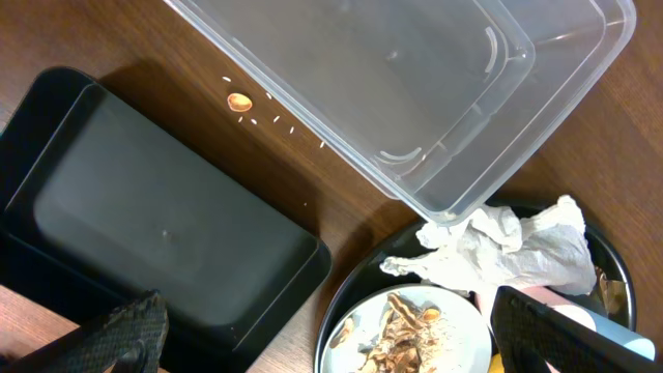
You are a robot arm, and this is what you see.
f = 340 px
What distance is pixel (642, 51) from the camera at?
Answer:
About 32.4 cm.
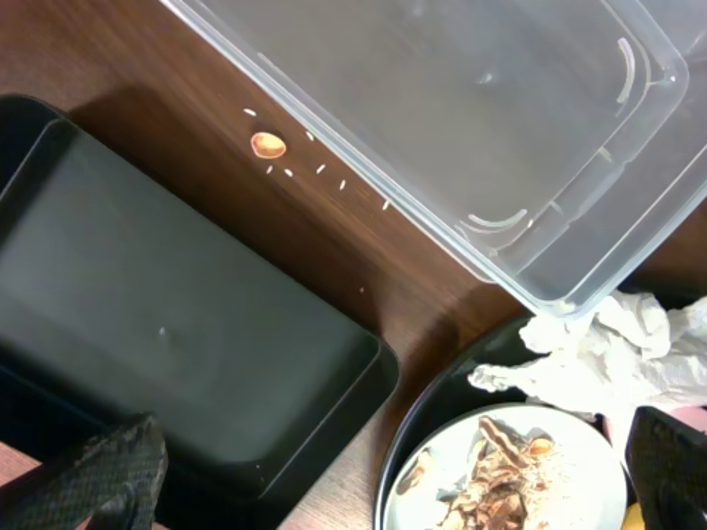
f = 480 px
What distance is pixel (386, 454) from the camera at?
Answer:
About 33.4 cm.
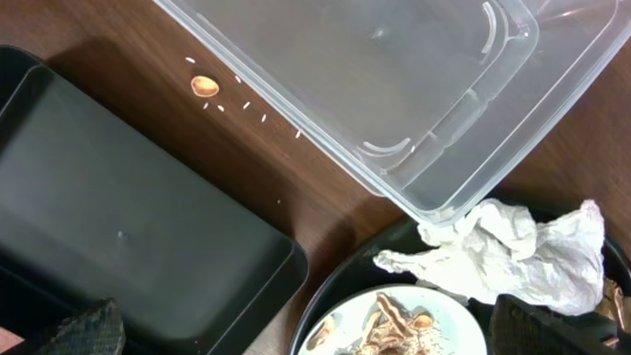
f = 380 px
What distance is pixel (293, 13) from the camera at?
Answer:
About 28.9 cm.
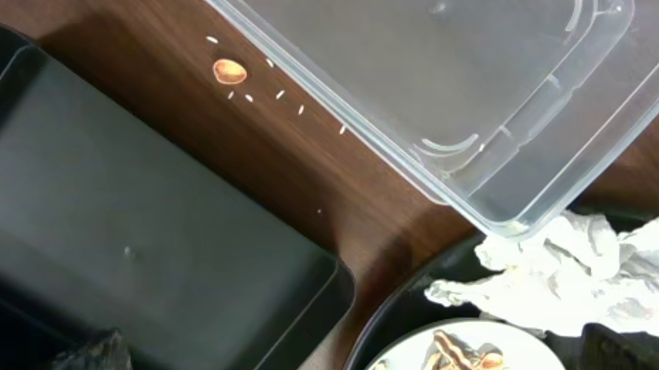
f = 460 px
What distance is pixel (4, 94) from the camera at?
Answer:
About 29.9 cm.
